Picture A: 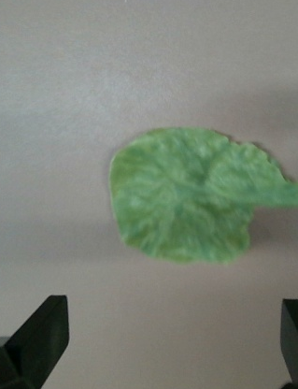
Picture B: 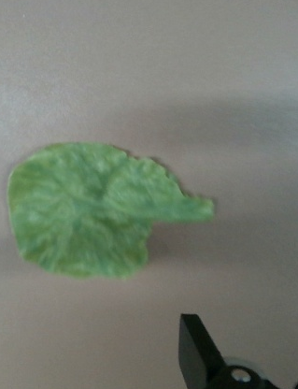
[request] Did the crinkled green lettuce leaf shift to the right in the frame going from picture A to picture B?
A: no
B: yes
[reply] A
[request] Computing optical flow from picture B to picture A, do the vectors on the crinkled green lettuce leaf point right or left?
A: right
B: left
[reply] A
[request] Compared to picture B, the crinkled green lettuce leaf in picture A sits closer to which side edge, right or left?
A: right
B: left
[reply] A
